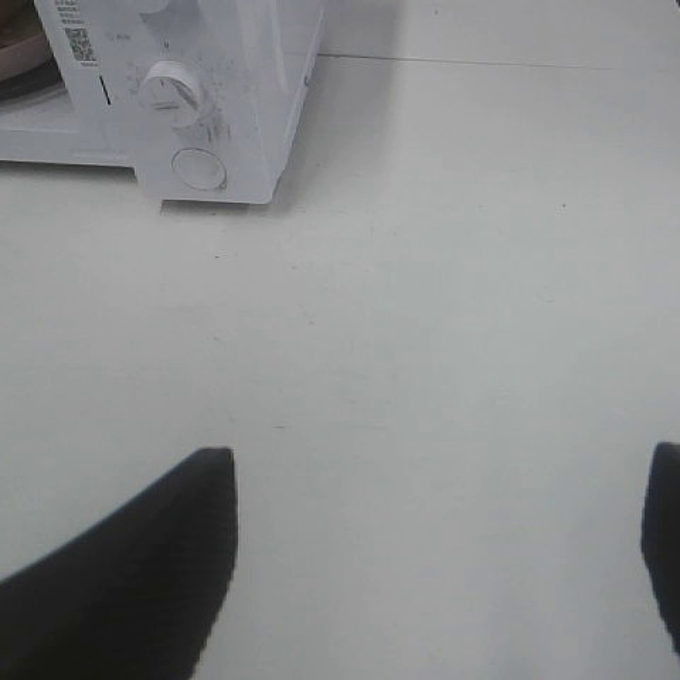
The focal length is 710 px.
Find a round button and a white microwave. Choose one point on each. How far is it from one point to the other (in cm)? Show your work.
Round button: at (201, 170), depth ≈ 49.9 cm
White microwave: at (176, 91), depth ≈ 43.3 cm
Difference in the image plane ≈ 3.5 cm
Depth difference = 49.9 - 43.3 = 6.6 cm
Distance = sqrt(difference in the image plane^2 + depth difference^2) = sqrt(3.5^2 + 6.6^2) = 7.5 cm
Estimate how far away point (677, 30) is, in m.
0.765
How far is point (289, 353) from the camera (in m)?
0.452
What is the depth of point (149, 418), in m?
0.417
